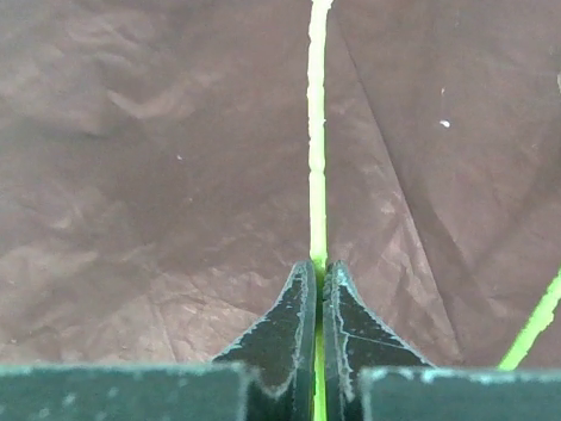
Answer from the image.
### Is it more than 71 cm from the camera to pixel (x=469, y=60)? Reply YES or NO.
NO

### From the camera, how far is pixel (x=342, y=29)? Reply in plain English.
Somewhere near 30.6 cm.

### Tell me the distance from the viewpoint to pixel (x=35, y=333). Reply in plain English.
27.6 cm.

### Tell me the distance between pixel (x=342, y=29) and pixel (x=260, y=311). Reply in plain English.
17.1 cm

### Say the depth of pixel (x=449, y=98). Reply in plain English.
The camera is 28.8 cm from pixel (x=449, y=98).

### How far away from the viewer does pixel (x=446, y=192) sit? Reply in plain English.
Around 27.5 cm.

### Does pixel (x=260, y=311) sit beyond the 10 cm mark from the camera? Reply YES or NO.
YES

